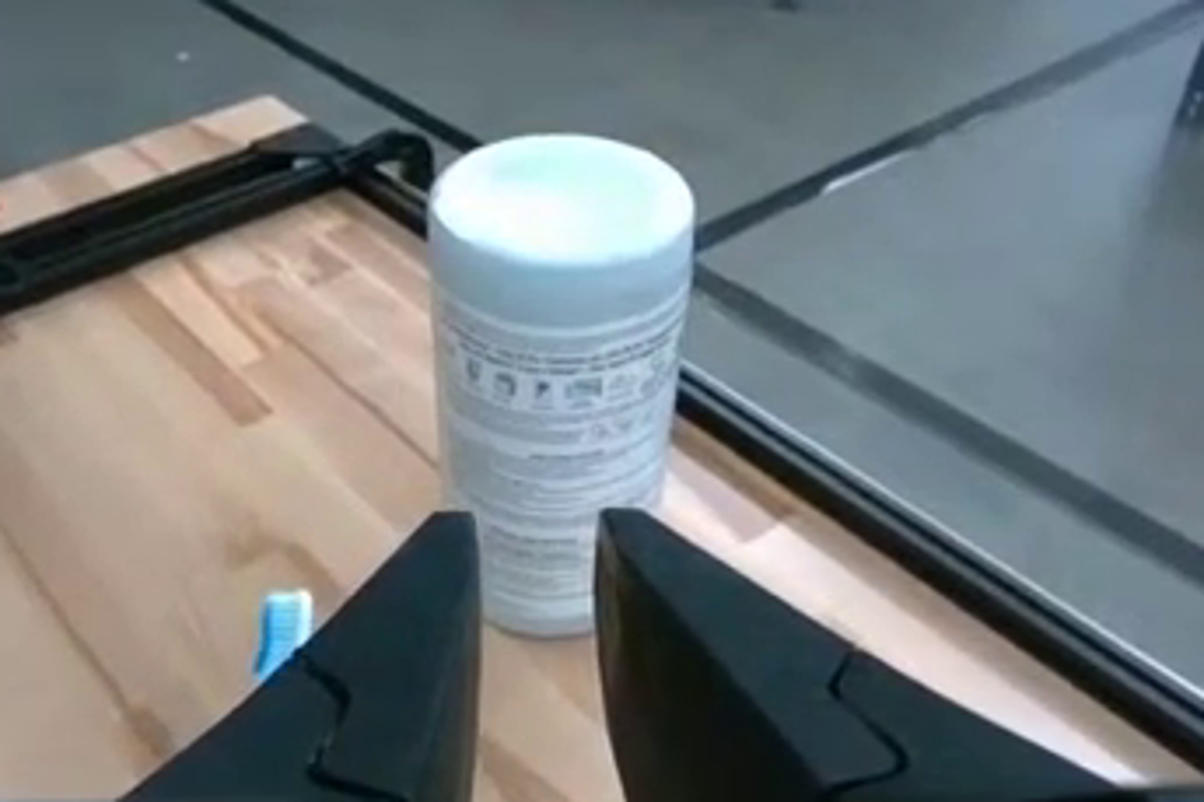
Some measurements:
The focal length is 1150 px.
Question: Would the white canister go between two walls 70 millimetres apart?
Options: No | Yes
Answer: No

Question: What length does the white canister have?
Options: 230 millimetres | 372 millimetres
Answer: 230 millimetres

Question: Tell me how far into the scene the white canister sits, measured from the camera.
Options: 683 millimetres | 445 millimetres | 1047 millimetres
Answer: 445 millimetres

